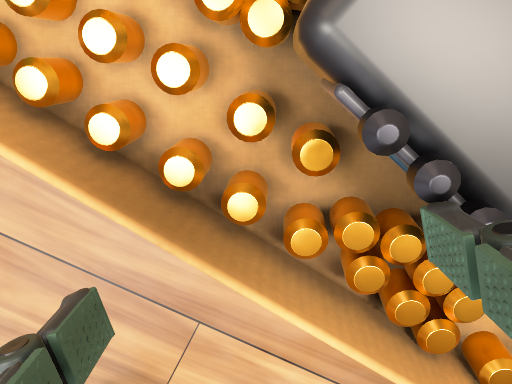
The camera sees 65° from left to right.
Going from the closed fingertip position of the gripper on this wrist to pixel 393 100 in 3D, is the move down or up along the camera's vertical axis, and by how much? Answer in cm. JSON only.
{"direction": "up", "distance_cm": 7.0}

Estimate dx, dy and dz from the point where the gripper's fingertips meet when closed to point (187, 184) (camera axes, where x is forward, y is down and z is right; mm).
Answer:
(103, -39, -48)

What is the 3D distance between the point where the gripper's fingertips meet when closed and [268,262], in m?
0.121

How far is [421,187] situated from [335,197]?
0.152 metres

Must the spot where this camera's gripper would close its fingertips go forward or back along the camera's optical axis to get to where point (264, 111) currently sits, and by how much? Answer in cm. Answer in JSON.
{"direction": "forward", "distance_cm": 8.4}

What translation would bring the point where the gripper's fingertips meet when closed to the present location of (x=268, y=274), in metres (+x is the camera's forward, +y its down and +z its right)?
(0.104, 0.022, 0.007)

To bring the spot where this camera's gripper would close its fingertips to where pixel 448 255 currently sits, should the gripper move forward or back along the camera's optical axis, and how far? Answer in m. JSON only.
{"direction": "back", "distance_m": 0.027}

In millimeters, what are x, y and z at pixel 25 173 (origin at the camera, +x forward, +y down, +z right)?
(337, -16, -194)

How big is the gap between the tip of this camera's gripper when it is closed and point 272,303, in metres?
0.087

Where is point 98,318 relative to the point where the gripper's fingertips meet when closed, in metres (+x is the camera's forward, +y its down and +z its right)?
(-0.002, 0.019, -0.067)

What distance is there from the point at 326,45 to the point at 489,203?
0.092 meters

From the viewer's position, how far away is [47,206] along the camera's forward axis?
1.134 feet

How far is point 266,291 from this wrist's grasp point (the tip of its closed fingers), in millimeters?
89

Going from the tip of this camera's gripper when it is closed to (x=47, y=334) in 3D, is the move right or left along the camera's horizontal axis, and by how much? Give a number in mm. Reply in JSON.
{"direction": "left", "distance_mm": 75}

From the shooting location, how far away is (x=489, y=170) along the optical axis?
163 mm

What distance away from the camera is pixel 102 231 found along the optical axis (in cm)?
35.0

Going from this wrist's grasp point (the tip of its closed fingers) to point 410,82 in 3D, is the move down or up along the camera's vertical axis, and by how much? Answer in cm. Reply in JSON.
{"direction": "up", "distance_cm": 7.6}

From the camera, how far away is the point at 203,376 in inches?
15.43

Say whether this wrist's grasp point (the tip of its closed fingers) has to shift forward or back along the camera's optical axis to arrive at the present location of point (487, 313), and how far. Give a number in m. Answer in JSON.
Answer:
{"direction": "back", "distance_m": 0.044}

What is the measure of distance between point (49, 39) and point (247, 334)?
292 millimetres
